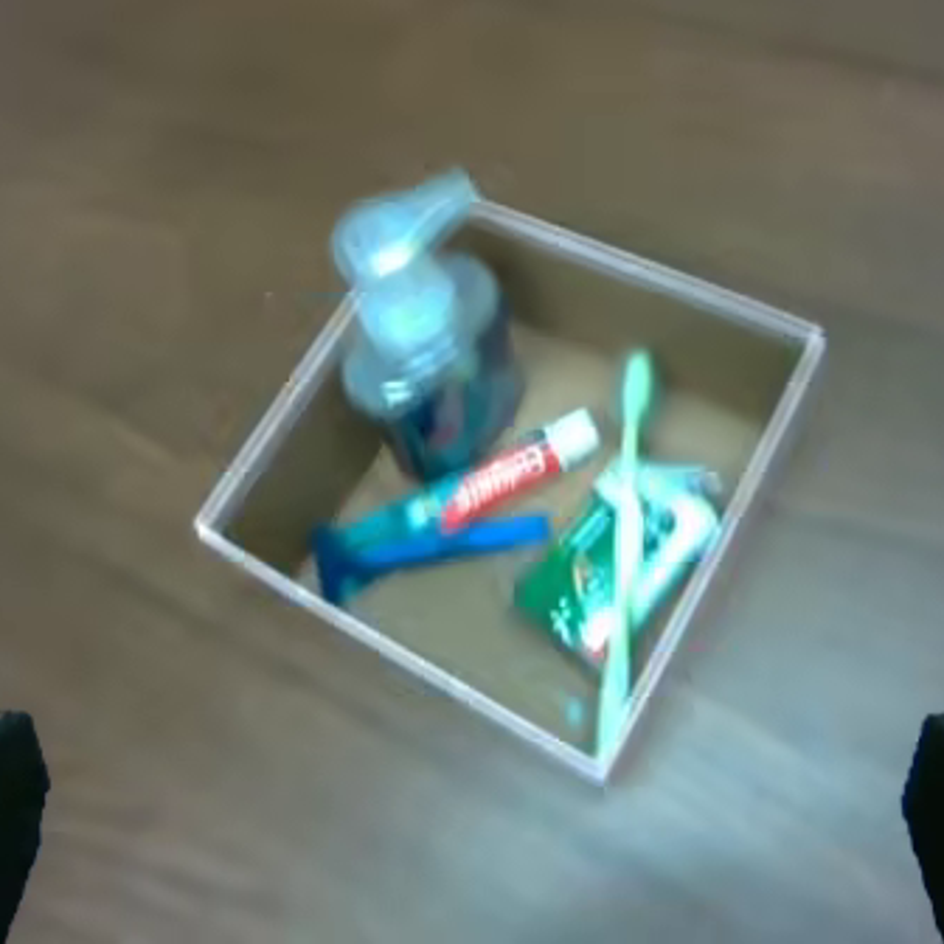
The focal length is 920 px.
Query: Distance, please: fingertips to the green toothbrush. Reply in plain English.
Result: From the end effector fingertips to the green toothbrush it is 36.1 centimetres.
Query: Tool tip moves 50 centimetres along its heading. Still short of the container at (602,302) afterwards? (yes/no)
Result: no
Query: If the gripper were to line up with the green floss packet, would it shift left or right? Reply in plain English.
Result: Relative to my fingers, the green floss packet is on my right.
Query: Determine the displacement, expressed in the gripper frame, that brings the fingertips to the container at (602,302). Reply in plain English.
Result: Measured from the fingertips in the tool frame, the container at (602,302) lies 6.3 centimetres right, 4.8 centimetres down and 33.6 centimetres forward.
